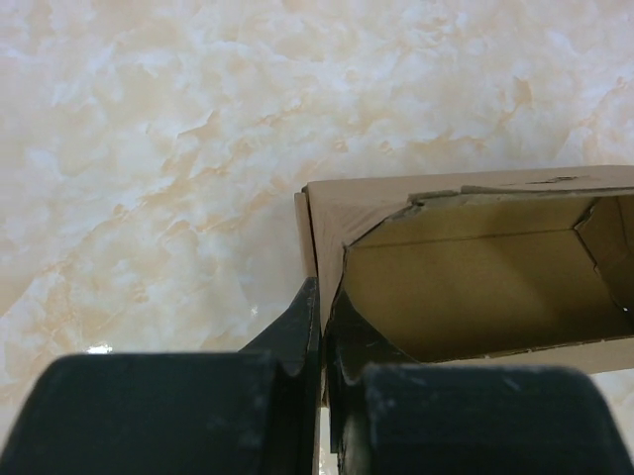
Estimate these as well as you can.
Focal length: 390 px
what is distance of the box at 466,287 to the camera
236 millimetres

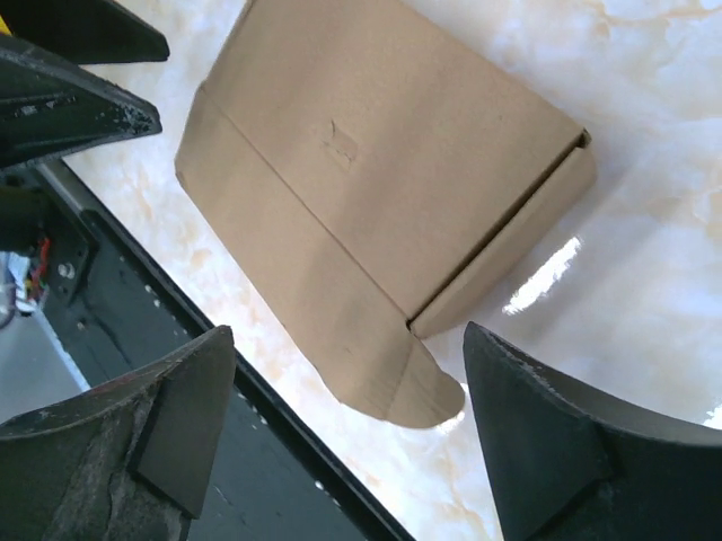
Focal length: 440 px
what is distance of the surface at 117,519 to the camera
75 millimetres

